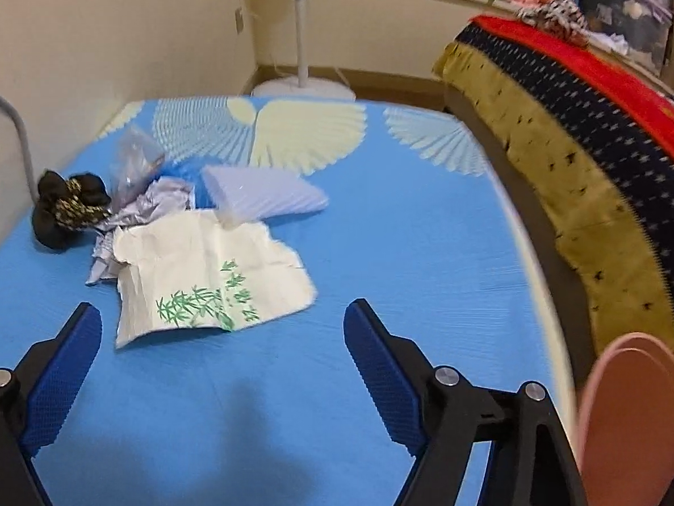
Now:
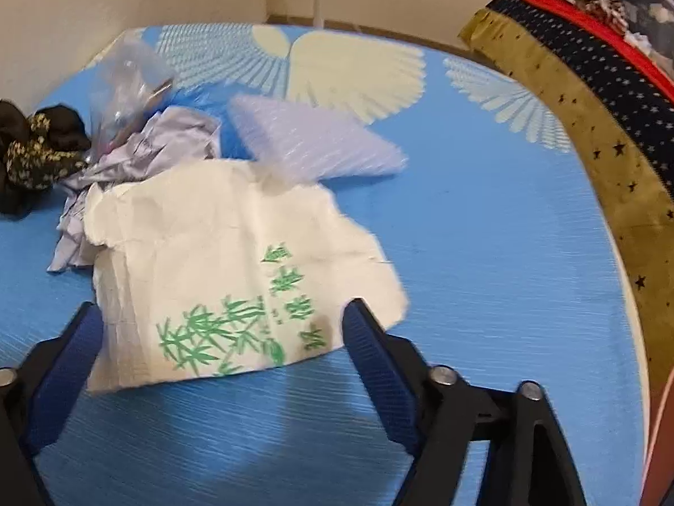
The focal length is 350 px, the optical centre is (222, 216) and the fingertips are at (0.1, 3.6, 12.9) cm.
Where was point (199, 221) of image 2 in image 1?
[181, 246]
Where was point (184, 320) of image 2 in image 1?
[171, 298]
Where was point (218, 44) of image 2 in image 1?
[201, 116]
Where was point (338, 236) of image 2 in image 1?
[268, 252]
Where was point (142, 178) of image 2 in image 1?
[147, 222]
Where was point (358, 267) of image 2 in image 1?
[280, 271]
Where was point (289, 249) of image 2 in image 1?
[237, 262]
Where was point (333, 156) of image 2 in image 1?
[268, 202]
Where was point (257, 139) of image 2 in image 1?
[217, 195]
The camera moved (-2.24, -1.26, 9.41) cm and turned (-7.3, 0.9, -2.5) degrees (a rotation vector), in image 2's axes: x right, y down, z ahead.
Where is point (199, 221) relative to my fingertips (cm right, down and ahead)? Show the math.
Same point in image 1: (181, 246)
Lens distortion: small
With the camera's turn undone = (181, 246) rotated by (7.3, -0.9, 2.5) degrees = (175, 199)
Shift in x = 175 - 199 = -24 px
Pixels from centre = 175 - 222 = -47 px
Depth = (focal length * move right - pixels from centre * move ahead) / shift = (350 * (-2.24) - (-47) * 9.41) / (-24) = (-784 - (-442.27)) / (-24) = -341.73 / (-24) = 14.2 cm
Right of the camera = (x - centre x) * depth / focal length = (199 - 222) * 14.2 / 350 = -0.9 cm
Down from the camera = (y - centre y) * depth / focal length = (221 - 216) * 14.2 / 350 = 0.2 cm
Offset = (right, down, depth) - fingertips = (-0.9, 0.2, 14.2) - (0.1, 3.6, 12.9) = (-1.0, -3.4, 1.3) cm
Between the fingers? no
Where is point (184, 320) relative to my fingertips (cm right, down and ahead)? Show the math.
Same point in image 1: (171, 298)
Lens distortion: small
With the camera's turn undone = (171, 298) rotated by (7.3, -0.9, 2.5) degrees = (164, 250)
Shift in y = 250 - 320 = -70 px
Pixels from centre = 250 - 216 = 34 px
Depth = (focal length * move down - pixels from centre * move ahead) / shift = (350 * (-1.26) - 34 * 9.41) / (-70) = (-441 - 319.94) / (-70) = -760.94 / (-70) = 10.9 cm
Right of the camera = (x - centre x) * depth / focal length = (184 - 222) * 10.9 / 350 = -1.2 cm
Down from the camera = (y - centre y) * depth / focal length = (320 - 216) * 10.9 / 350 = 3.2 cm
Offset = (right, down, depth) - fingertips = (-1.2, 3.2, 10.9) - (0.1, 3.6, 12.9) = (-1.3, -0.4, -2.0) cm
Between the fingers? yes
